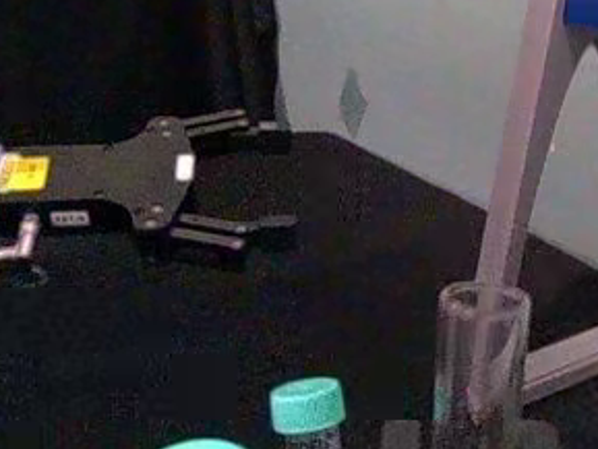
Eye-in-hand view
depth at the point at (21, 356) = 555 millimetres
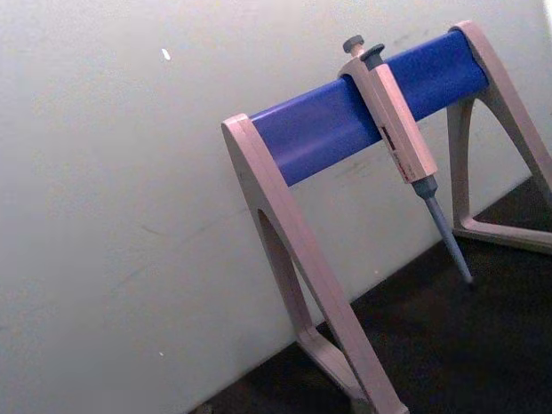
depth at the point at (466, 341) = 261 millimetres
